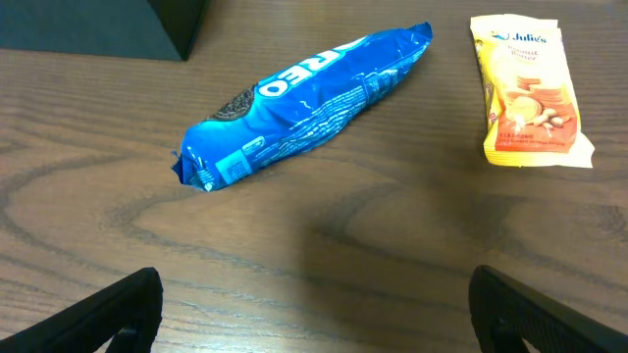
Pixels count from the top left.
> How far forward of the tool tip is the blue Oreo pack, along the tool axis? In cm, please. Round it. Digits only.
12
> Looking at the image, is the blue Oreo pack situated on the gripper's left or right?
left
> Robot, how far up or down in your own frame do you need to shift to line up with the blue Oreo pack? In cm, please. Round it. Digits only. Use signs: + is up.
2
